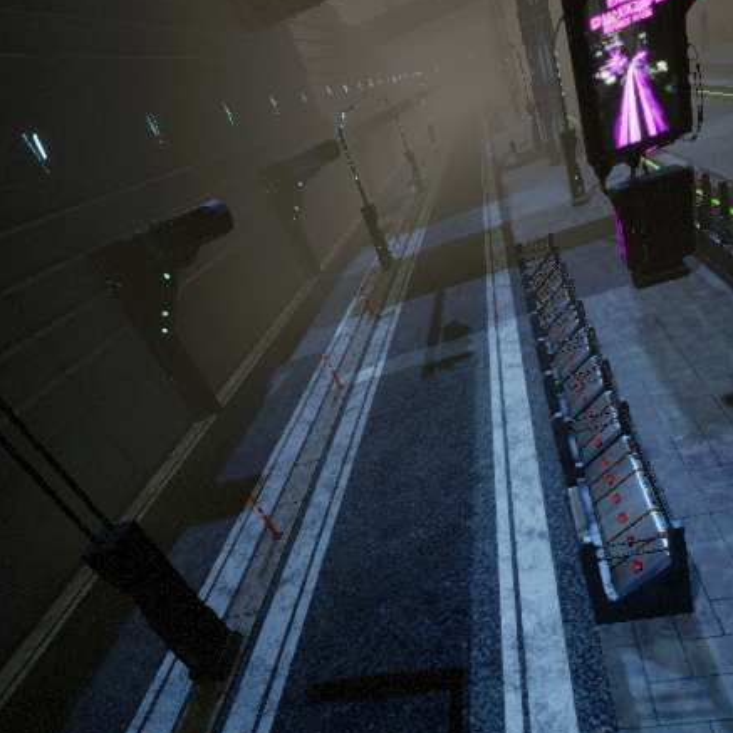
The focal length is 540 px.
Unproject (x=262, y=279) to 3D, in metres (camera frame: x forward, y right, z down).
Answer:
(22.50, -4.01, -3.30)

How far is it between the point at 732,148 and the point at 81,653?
92.2 ft

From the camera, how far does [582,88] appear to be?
10.8m

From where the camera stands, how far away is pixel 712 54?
135ft

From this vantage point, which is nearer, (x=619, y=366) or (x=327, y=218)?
(x=619, y=366)

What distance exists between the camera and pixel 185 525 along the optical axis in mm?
10843

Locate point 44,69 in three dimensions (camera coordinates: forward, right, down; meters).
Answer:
(14.70, -7.60, -6.95)

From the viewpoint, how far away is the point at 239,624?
7.68 meters

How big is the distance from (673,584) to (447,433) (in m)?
5.37

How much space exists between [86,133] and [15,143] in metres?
2.57

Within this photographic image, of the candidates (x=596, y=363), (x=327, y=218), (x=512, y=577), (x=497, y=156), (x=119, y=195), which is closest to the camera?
(x=512, y=577)

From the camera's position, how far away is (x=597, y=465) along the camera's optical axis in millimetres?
6999

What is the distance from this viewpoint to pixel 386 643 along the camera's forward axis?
635cm

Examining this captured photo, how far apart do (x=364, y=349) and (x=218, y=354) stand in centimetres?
531

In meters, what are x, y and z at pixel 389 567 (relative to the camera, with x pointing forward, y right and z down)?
(7.49, 0.36, 2.95)

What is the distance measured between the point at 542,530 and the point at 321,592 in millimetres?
3326

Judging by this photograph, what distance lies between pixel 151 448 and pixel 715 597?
1274 cm

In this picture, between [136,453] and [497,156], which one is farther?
[497,156]

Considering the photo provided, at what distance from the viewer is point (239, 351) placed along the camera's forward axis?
19.3m

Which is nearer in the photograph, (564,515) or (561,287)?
(564,515)

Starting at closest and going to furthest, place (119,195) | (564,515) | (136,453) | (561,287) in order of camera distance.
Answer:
1. (564,515)
2. (561,287)
3. (136,453)
4. (119,195)

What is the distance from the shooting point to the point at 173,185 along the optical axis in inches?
720

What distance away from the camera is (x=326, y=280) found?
2474 centimetres
